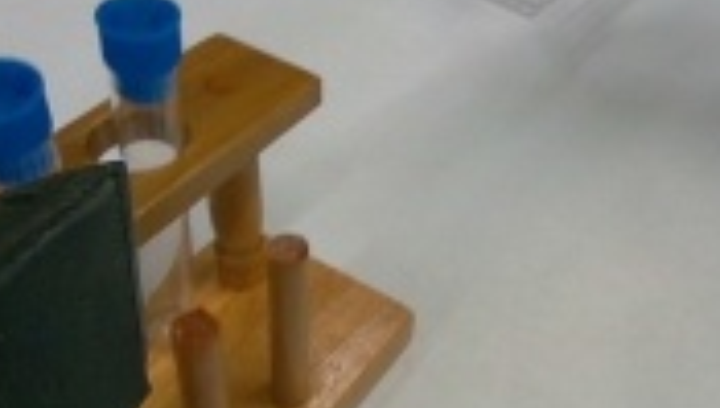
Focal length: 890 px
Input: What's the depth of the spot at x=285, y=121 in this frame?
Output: The spot at x=285, y=121 is at a depth of 228 millimeters.
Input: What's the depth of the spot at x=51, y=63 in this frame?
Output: The spot at x=51, y=63 is at a depth of 379 millimeters.
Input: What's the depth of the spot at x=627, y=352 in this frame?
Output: The spot at x=627, y=352 is at a depth of 276 millimeters.
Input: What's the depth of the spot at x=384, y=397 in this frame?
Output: The spot at x=384, y=397 is at a depth of 263 millimeters.
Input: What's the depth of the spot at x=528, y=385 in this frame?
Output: The spot at x=528, y=385 is at a depth of 266 millimeters.
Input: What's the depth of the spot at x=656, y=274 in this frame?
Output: The spot at x=656, y=274 is at a depth of 301 millimeters.
